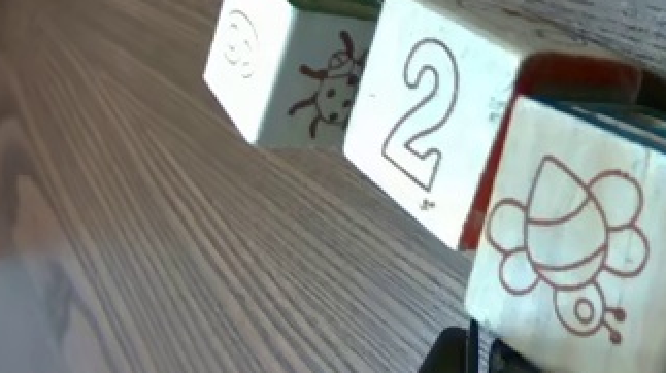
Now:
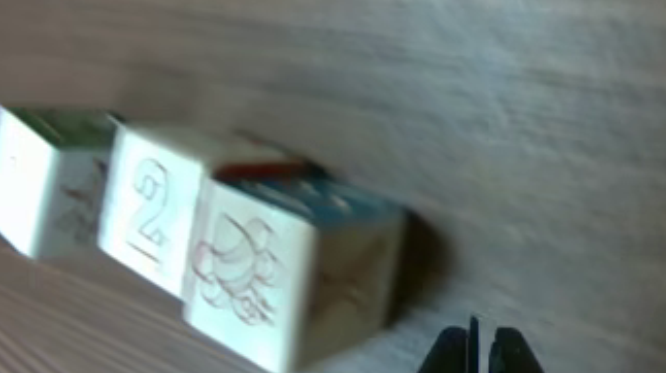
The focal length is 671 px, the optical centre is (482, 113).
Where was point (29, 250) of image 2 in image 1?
[255, 135]
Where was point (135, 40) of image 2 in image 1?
out of view
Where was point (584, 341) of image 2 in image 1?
out of view
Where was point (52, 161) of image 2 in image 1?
[293, 29]
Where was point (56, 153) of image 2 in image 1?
[298, 18]
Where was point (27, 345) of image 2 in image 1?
[242, 234]
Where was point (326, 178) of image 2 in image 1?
out of view
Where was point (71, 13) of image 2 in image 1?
out of view
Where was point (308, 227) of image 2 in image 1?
out of view
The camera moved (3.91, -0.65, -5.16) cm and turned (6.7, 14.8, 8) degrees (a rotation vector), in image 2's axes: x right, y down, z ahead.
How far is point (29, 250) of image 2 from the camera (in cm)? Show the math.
Same point in image 1: (255, 135)
Lens distortion: small
With the camera's turn undone = (255, 135) rotated by (-6.7, -14.8, -8) degrees = (46, 273)
Parallax in y = 273 − 250 = 23 px
Pixels from centre = 273 − 113 = 160 px
Depth = (focal length × move down − pixels from centre × move ahead) ÷ parallax = (671 × (-0.65) − 160 × (-5.16)) ÷ 23 = (-436.15 − (-825.6)) ÷ 23 = 389.45 ÷ 23 = 16.9 cm
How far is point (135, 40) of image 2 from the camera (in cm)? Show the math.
Same point in image 1: out of view, so can't triangulate
Estimated depth ≈ 19.3 cm
